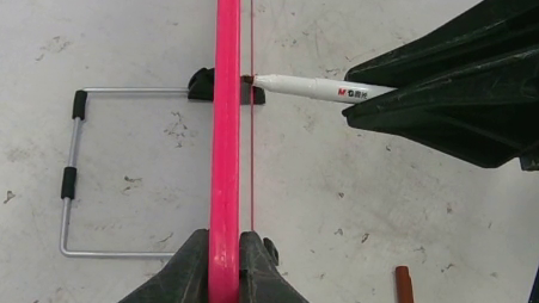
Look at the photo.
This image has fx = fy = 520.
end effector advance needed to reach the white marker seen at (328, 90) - 9.8 centimetres
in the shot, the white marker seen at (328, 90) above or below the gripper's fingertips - above
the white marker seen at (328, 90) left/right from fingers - 4.1 centimetres to the right
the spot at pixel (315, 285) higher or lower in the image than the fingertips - lower
